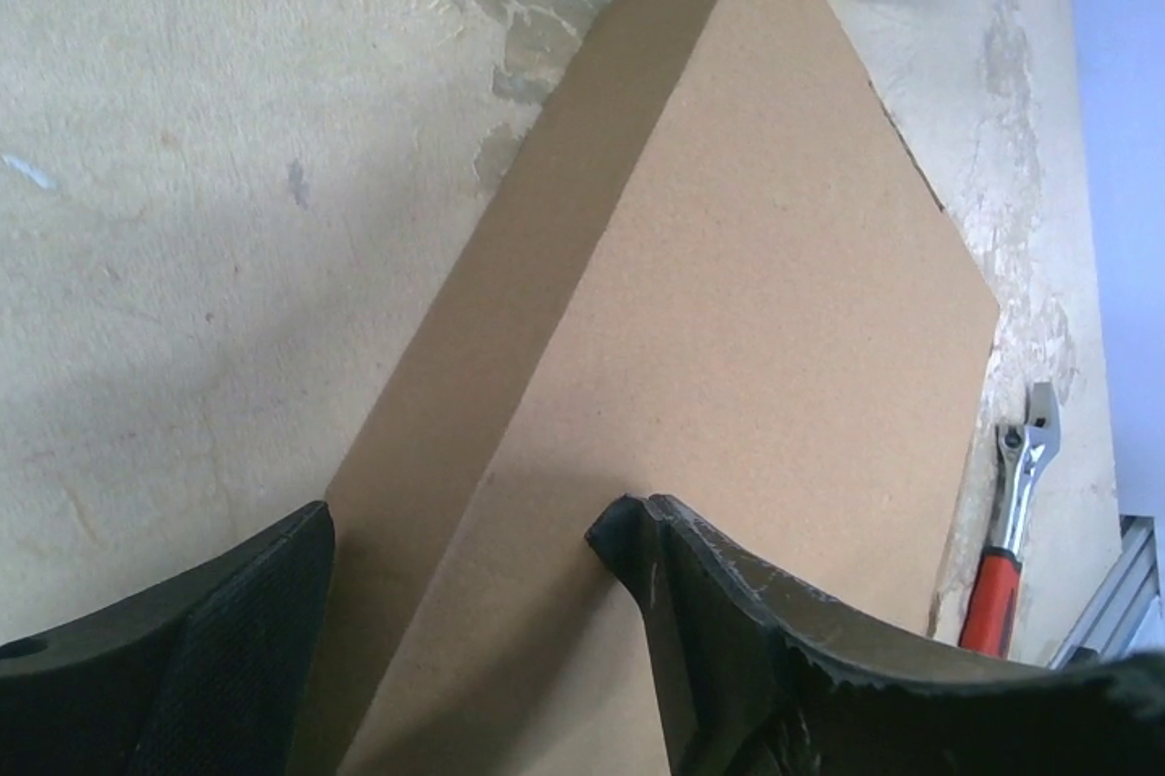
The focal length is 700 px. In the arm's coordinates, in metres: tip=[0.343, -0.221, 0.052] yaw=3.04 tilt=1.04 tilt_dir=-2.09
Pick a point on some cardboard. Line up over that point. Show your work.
Cardboard: at (703, 338)
Going straight down, the gripper lands at: (492, 508)
Error right in the image ≈ 0.041 m
Error up in the image ≈ 0.038 m
Image right, in the arm's axes = (cos(yaw), sin(yaw)) = (cos(3.04), sin(3.04)) = (-0.995, 0.101)
Image up, in the arm's axes = (-sin(yaw), cos(yaw)) = (-0.101, -0.995)
Move = error right × image right + error up × image up = 0.041 × (-0.995, 0.101) + 0.038 × (-0.101, -0.995) = (-0.045, -0.034) m
Target = tip + move = (0.343, -0.221) + (-0.045, -0.034) = (0.298, -0.255) m
Length of the move = √((-0.045)² + (-0.034)²) = 0.056 m
Lined up to begin with (within 0.02 m)? 0.056 ≥ 0.02, so no
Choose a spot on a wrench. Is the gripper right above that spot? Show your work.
Wrench: at (1026, 443)
Going straight down, the gripper lands at: (492, 508)
Error right in the image ≈ 0.403 m
Error up in the image ≈ 0.016 m
Image right, in the arm's axes = (cos(yaw), sin(yaw)) = (cos(3.04), sin(3.04)) = (-0.995, 0.101)
Image up, in the arm's axes = (-sin(yaw), cos(yaw)) = (-0.101, -0.995)
Move = error right × image right + error up × image up = 0.403 × (-0.995, 0.101) + 0.016 × (-0.101, -0.995) = (-0.403, 0.025) m
Target = tip + move = (0.343, -0.221) + (-0.403, 0.025) = (-0.060, -0.196) m
Length of the move = √((-0.403)² + 0.025²) = 0.404 m
Lined up (within 0.02 m)? 0.404 ≥ 0.02, so no
